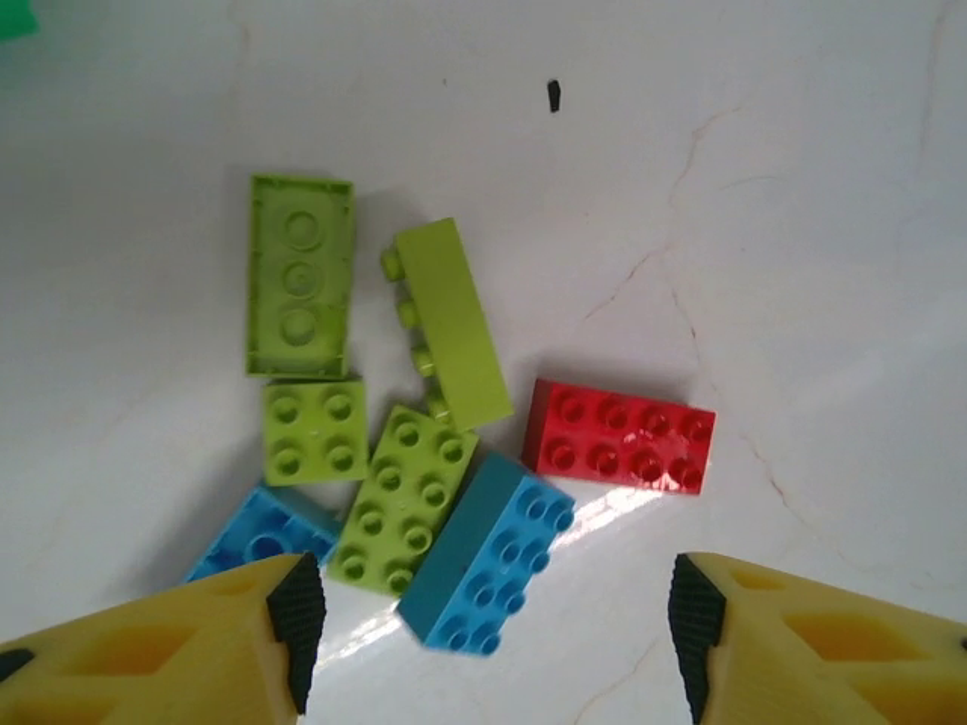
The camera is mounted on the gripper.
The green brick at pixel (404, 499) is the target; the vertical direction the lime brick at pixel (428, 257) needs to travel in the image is down.
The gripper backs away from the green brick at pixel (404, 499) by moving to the right.
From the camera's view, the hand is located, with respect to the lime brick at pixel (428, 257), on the right.
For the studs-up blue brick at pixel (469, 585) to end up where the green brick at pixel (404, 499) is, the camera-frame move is 2.2 cm to the left, 2.5 cm up and 1.3 cm forward.
